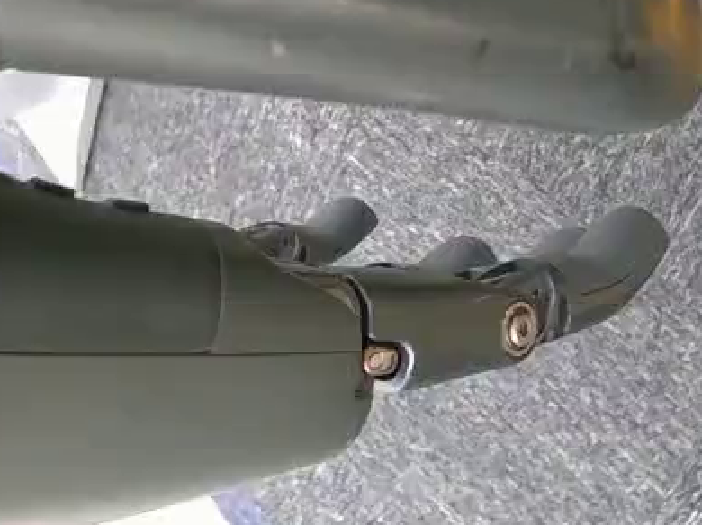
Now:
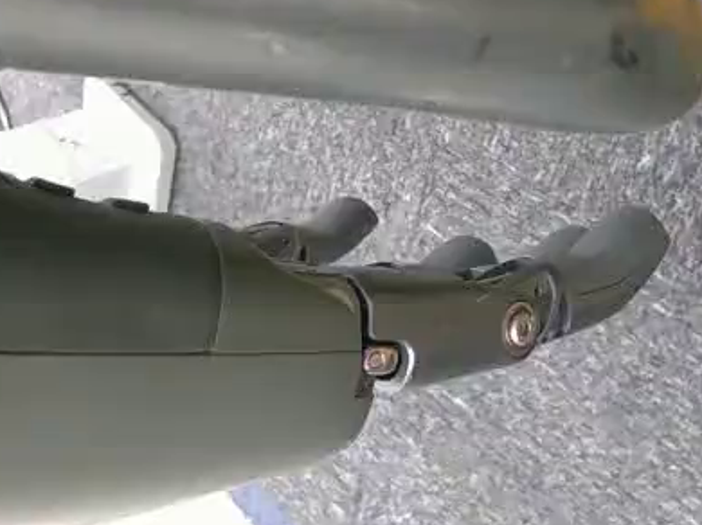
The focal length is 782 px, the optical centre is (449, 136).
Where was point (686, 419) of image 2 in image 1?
[568, 363]
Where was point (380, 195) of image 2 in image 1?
[309, 121]
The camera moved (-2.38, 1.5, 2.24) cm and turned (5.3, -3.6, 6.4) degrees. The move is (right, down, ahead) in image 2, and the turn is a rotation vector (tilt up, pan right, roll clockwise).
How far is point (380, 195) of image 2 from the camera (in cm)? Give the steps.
Match in image 1: (309, 121)
Lens distortion: small
With the camera's turn undone = (309, 121) rotated by (-5.3, 3.6, -6.4) degrees = (362, 206)
Disparity in x = 362 - 380 = -18 px
Pixels from centre = 362 - 449 = -87 px
Depth = (focal length × move right - pixels from centre × move ahead) / disparity = (782 × (-2.38) - (-87) × 2.24) / (-18) = (-1861.16 - (-194.88)) / (-18) = -1666.28 / (-18) = 92.6 cm
